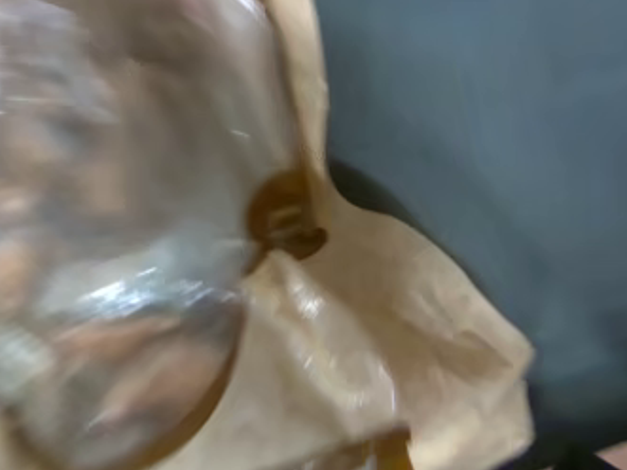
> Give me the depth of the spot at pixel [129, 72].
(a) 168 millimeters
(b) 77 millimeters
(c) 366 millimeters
(a)
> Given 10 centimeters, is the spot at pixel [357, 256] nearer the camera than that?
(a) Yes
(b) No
(b)
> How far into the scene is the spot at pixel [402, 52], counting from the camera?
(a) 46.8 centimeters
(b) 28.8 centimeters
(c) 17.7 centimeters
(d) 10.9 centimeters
(c)
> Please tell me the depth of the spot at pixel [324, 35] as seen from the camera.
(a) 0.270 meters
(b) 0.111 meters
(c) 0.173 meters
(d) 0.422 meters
(c)
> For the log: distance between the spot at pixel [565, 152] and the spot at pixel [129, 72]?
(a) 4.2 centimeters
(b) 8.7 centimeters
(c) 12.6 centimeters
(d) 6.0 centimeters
(c)
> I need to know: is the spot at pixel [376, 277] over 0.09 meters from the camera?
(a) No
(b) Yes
(b)
